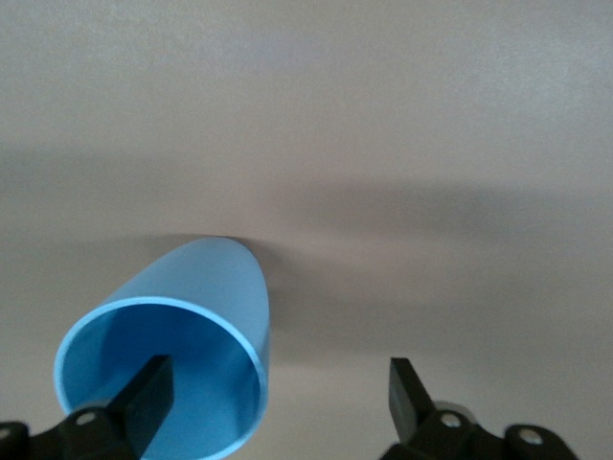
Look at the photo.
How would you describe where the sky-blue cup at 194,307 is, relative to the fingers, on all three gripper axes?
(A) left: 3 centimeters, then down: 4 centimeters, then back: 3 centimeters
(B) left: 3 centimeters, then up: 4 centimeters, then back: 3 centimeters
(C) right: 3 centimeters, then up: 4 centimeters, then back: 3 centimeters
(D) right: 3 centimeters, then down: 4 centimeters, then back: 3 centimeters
B
